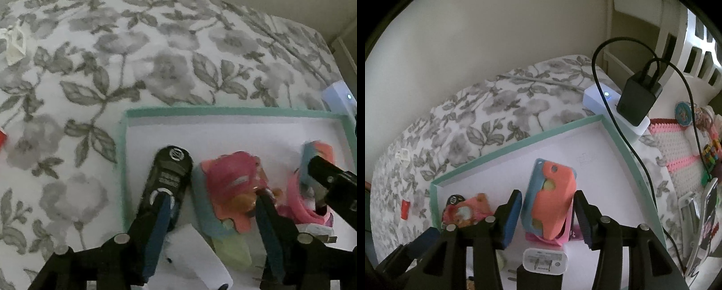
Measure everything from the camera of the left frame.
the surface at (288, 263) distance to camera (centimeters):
6.2
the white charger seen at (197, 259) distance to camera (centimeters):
12.3
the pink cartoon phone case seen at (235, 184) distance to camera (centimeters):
13.4
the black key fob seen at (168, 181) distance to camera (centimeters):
15.7
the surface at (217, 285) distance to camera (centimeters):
12.1
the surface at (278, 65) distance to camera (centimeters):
27.1
